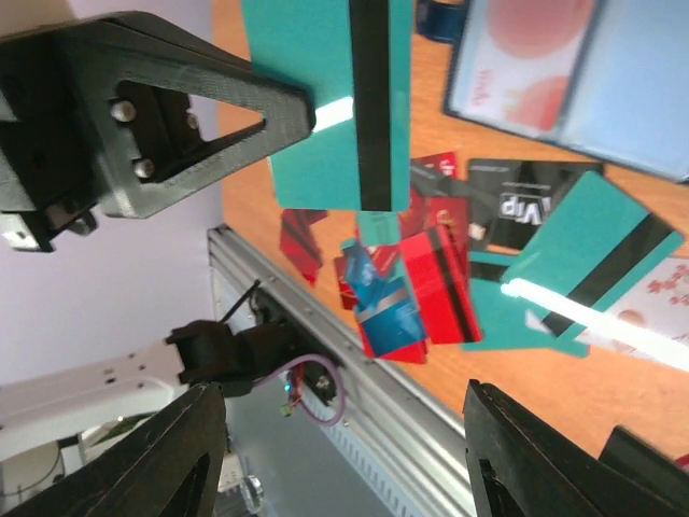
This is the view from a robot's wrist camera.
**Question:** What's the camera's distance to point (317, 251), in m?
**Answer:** 0.460

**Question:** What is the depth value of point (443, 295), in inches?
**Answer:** 12.3

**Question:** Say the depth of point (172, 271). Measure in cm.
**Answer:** 75.8

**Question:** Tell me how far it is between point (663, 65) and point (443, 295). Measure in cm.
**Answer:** 18.7

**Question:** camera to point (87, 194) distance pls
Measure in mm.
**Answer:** 160

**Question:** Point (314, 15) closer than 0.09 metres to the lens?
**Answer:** no

